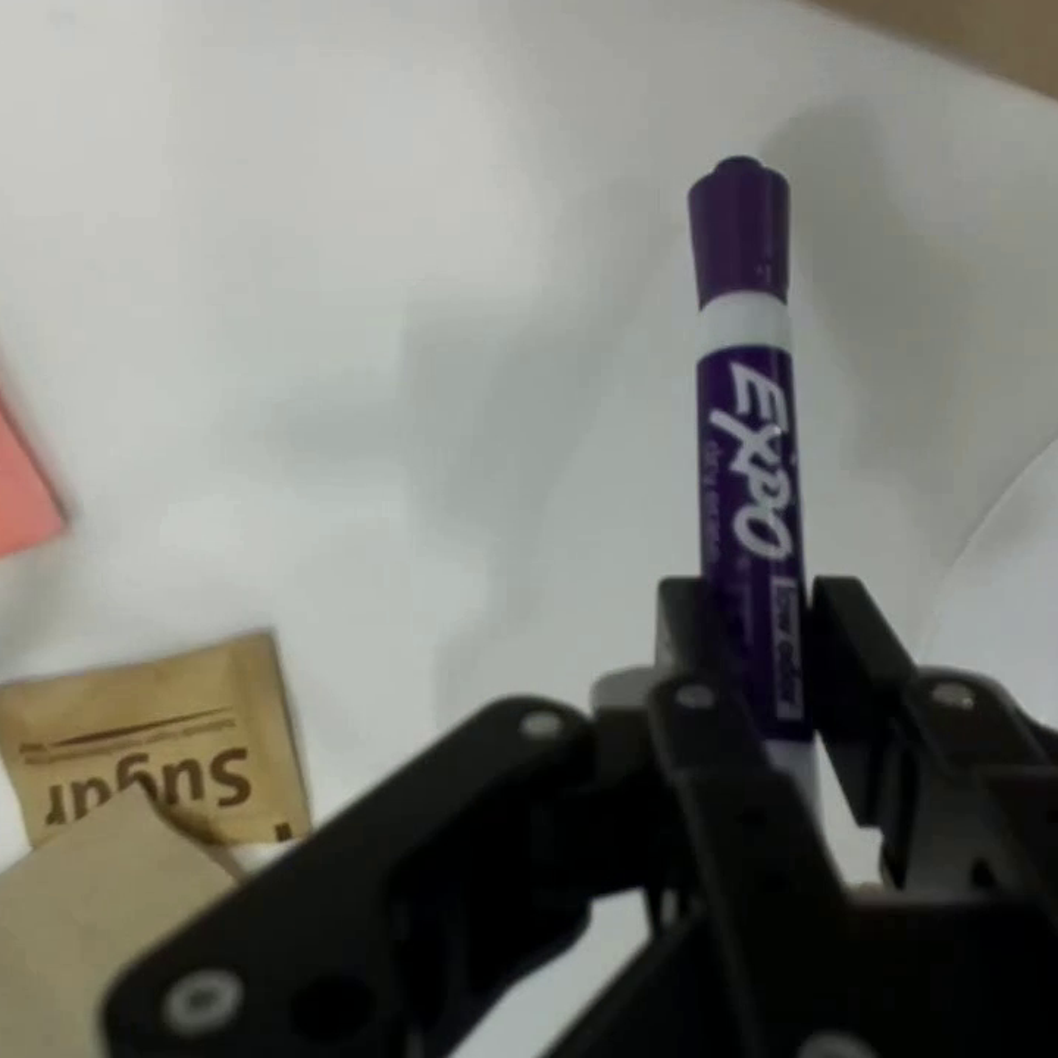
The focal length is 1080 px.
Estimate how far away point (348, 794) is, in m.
0.238
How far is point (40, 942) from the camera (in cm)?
24.1
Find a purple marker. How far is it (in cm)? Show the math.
Position in the image: (747, 482)
Opposite edges: (700, 486), (798, 482)
Size in pixels = sqrt((798 - 700)**2 + (486 - 482)**2) = 98 px
Actual size ~ 1.5 cm
Depth = focal length * actual size / size in pixels = 1080 * 1.5 / 98 = 16.5 cm
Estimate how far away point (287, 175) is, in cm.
20.9
